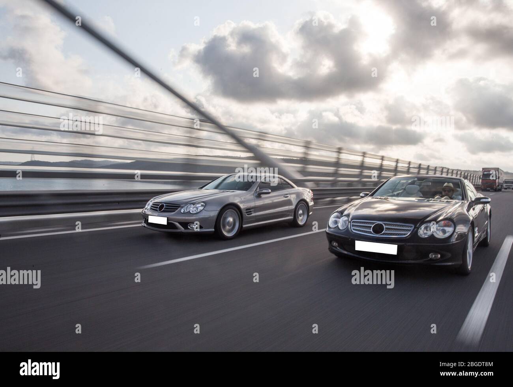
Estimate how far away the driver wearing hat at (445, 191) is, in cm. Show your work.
Edge pixels: (434, 197), (452, 197)
True size: about 28.3 cm
Apparent size = 452 - 434 = 18 px
Focal length: about 400 px
Distance from the camera = focal length * true size / apparent size = 400 * 28.3 / 18 = 628.9 cm
